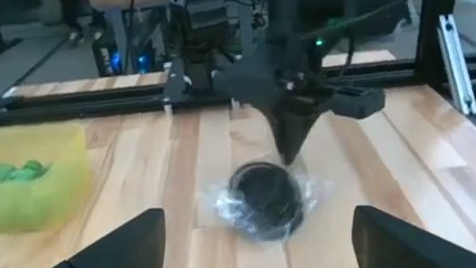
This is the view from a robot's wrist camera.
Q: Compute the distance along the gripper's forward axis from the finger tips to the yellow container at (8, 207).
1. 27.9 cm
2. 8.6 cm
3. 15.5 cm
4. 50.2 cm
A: 1. 27.9 cm
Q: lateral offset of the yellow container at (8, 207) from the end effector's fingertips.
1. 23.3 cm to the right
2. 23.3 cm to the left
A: 2. 23.3 cm to the left
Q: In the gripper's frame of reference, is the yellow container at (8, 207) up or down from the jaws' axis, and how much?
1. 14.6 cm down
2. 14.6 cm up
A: 1. 14.6 cm down
